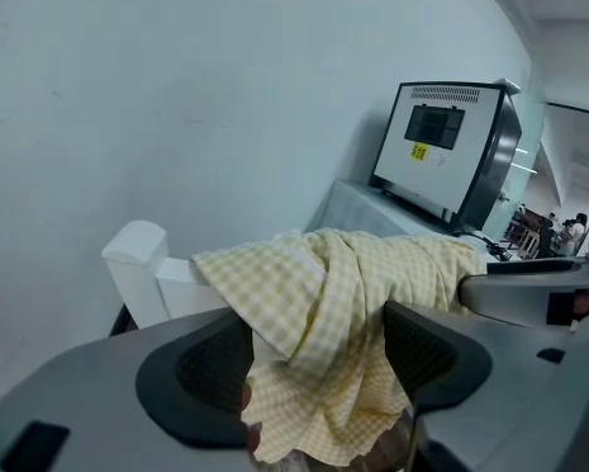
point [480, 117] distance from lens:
320mm.
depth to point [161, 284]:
96mm.
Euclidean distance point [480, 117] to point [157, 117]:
1108mm.
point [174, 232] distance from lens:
863mm.
